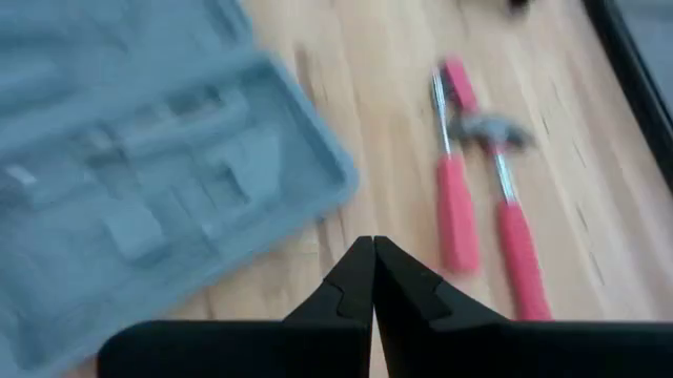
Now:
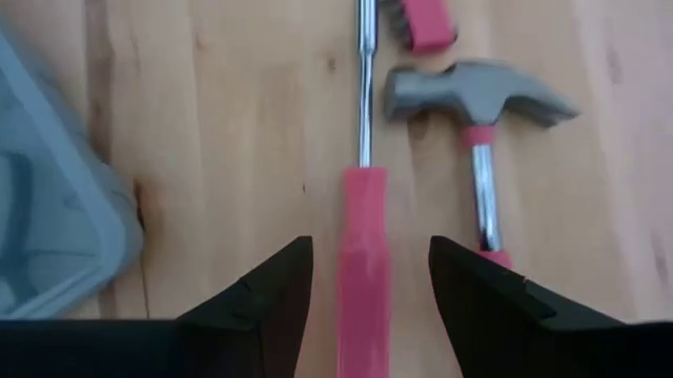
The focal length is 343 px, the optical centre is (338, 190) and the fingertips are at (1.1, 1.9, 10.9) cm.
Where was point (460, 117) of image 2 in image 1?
[487, 140]
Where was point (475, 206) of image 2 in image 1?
[500, 182]
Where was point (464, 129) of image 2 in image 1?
[489, 147]
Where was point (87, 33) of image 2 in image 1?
[300, 79]
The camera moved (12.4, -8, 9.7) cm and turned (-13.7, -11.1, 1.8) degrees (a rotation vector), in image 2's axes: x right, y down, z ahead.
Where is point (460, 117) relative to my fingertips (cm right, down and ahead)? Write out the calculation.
Same point in image 1: (487, 140)
Lens distortion: small
With the camera's turn undone = (487, 140) rotated by (13.7, 11.1, -1.8) degrees = (587, 32)
Shift in x = 587 − 460 = 127 px
Pixels from centre = 587 − 338 = 249 px
Depth = (focal length × move right − pixels from centre × move ahead) / shift = (343 × 12.4 − 249 × 9.7) / 127 = (4253.2 − 2415.3) / 127 = 1837.9 / 127 = 14.5 cm
Right of the camera = (x − centre x) × depth / focal length = (460 − 338) × 14.5 / 343 = 5.2 cm
Down from the camera = (y − centre y) × depth / focal length = (117 − 190) × 14.5 / 343 = -3.1 cm
Offset = (right, down, depth) − fingertips = (5.2, -3.1, 14.5) − (1.1, 1.9, 10.9) = (4.1, -5.0, 3.6) cm
Between the fingers? no
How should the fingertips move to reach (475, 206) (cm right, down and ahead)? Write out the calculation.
Same point in image 1: (500, 182)
Lens distortion: small
With the camera's turn undone = (500, 182) rotated by (13.7, 11.1, -1.8) degrees = (598, 84)
Shift in x = 598 − 475 = 123 px
Pixels from centre = 598 − 338 = 260 px
Depth = (focal length × move right − pixels from centre × move ahead) / shift = (343 × 12.4 − 260 × 9.7) / 123 = (4253.2 − 2522) / 123 = 1731.2 / 123 = 14.1 cm
Right of the camera = (x − centre x) × depth / focal length = (475 − 338) × 14.1 / 343 = 5.6 cm
Down from the camera = (y − centre y) × depth / focal length = (206 − 190) × 14.1 / 343 = 0.7 cm
Offset = (right, down, depth) − fingertips = (5.6, 0.7, 14.1) − (1.1, 1.9, 10.9) = (4.5, -1.2, 3.2) cm
Between the fingers? no
